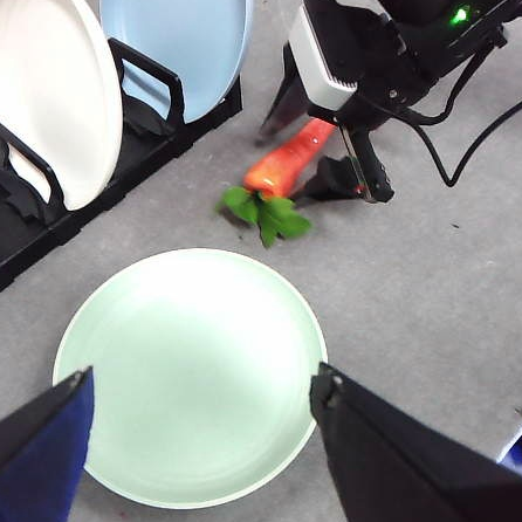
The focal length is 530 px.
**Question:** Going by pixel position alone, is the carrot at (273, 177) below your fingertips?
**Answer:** no

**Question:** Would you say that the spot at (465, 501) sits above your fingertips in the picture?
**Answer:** no

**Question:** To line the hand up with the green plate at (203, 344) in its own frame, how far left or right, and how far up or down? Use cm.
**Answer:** 0.2 left, 12.5 down

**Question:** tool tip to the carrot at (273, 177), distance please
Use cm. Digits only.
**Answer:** 34.2

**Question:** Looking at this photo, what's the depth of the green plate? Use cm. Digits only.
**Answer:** 41.4

